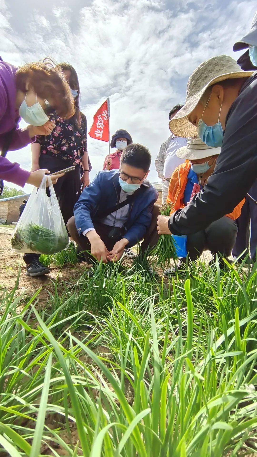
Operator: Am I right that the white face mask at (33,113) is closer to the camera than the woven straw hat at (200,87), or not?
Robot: no
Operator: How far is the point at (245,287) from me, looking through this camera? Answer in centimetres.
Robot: 70.7cm
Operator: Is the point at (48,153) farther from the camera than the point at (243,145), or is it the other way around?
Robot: the point at (48,153)
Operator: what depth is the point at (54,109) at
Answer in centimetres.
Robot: 110.1cm
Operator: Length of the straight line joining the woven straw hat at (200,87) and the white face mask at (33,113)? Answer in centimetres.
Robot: 63.5cm
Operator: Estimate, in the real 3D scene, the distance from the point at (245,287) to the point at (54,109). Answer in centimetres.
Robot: 97.8cm
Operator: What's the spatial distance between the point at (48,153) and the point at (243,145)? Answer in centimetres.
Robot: 101.5cm
